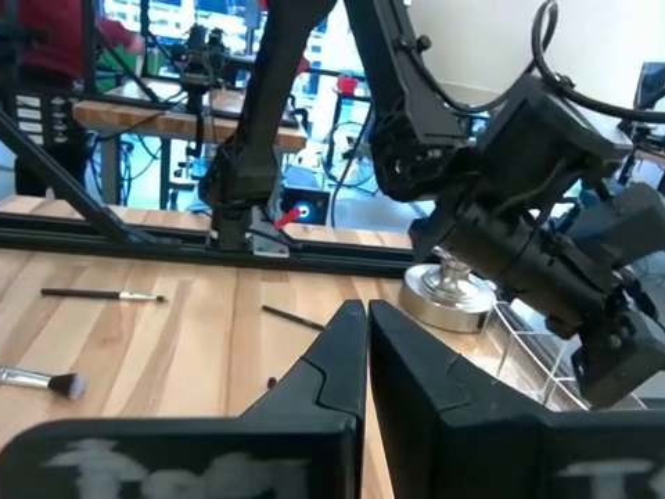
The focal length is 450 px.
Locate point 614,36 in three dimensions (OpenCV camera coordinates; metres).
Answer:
(0.253, -0.190, 0.398)

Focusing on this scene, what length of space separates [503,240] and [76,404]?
35.9cm

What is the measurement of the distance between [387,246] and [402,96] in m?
0.433

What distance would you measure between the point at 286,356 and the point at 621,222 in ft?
1.063

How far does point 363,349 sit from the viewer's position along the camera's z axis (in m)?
0.078

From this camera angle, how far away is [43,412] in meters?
0.356

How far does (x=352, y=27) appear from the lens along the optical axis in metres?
0.380

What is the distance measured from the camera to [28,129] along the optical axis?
1541 mm

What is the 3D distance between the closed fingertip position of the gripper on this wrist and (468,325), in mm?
488

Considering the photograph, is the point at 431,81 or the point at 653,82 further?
the point at 653,82

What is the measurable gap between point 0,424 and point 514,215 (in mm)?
409

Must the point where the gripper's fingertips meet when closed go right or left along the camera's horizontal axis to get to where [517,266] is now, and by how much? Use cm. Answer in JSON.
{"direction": "right", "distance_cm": 11.7}

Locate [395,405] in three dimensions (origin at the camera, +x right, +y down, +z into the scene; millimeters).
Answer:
(11, 28, 81)

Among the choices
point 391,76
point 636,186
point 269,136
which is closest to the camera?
point 636,186

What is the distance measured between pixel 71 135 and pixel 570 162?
1.723 meters

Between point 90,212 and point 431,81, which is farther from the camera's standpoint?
point 90,212

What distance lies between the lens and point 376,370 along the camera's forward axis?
0.304ft

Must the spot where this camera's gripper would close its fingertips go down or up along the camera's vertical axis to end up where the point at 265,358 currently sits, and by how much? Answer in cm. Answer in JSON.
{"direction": "down", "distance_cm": 9.4}

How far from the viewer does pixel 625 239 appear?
0.962 feet

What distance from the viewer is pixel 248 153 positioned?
1.817ft

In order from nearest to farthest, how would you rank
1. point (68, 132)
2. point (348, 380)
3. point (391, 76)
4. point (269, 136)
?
1. point (348, 380)
2. point (391, 76)
3. point (269, 136)
4. point (68, 132)

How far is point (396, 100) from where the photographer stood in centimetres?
35.5

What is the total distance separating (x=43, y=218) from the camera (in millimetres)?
622

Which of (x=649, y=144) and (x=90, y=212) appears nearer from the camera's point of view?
(x=90, y=212)

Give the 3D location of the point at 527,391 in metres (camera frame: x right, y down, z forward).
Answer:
(0.209, 0.152, 0.482)

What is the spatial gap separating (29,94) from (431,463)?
1871 millimetres

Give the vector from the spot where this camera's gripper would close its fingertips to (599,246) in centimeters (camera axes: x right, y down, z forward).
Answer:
(16.8, -2.0, 19.1)
